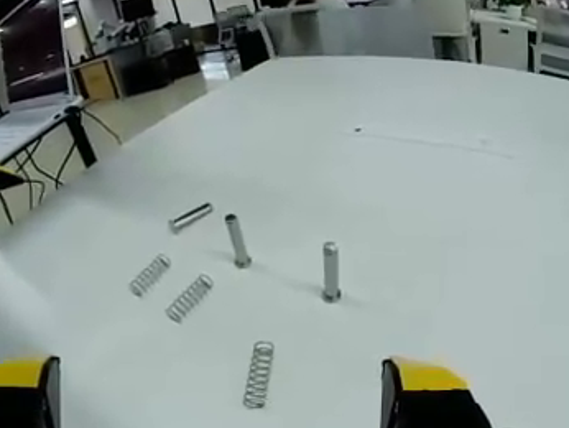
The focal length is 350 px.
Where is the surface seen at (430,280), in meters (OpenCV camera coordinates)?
(0.137, 0.060, 0.300)

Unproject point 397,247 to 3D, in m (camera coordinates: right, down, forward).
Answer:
(0.116, 0.034, 0.342)

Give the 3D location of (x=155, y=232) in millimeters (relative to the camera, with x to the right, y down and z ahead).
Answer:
(-161, 24, 416)

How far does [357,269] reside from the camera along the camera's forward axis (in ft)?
1.068

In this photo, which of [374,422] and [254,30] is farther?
[254,30]

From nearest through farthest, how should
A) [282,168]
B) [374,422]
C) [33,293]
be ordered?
1. [374,422]
2. [33,293]
3. [282,168]

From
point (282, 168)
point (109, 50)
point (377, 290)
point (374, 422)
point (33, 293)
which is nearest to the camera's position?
point (374, 422)

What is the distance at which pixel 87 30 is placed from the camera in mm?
4611

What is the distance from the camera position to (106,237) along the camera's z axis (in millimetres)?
420

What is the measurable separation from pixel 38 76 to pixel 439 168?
735 mm

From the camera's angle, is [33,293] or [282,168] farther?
[282,168]

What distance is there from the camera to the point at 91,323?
300mm

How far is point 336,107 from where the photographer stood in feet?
2.243

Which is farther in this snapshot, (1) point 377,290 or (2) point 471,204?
(2) point 471,204

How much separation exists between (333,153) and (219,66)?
499.0 cm

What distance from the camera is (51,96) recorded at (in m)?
0.531

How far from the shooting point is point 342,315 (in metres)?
0.285

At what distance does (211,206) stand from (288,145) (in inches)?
7.49

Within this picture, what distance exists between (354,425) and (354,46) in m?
1.325

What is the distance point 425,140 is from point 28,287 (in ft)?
2.019

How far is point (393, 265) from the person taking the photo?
0.322 metres

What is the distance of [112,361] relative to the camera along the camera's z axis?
261mm

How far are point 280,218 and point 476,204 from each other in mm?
241
